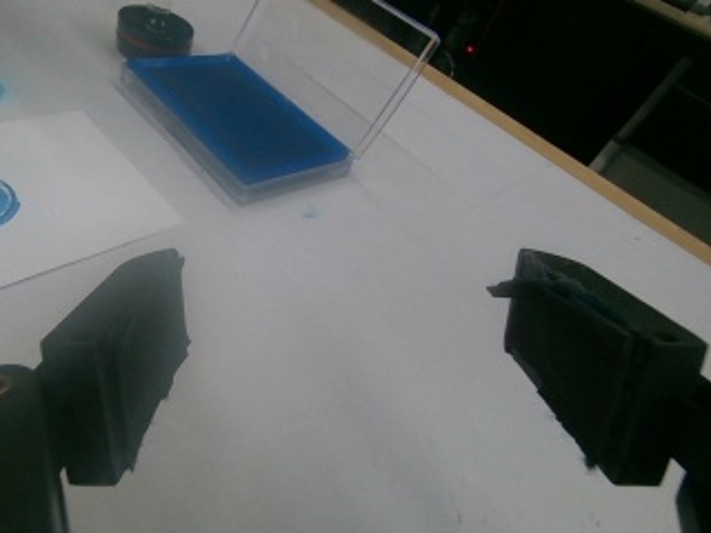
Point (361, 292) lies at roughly 24 cm from the camera.
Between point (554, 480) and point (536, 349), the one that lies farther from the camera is point (554, 480).
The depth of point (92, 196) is 22 cm.
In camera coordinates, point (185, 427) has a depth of 16 cm.
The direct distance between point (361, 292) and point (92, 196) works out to 14 cm.
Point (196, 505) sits 15 cm from the camera.
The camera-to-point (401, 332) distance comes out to 23 cm.
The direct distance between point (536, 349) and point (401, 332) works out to 14 cm.
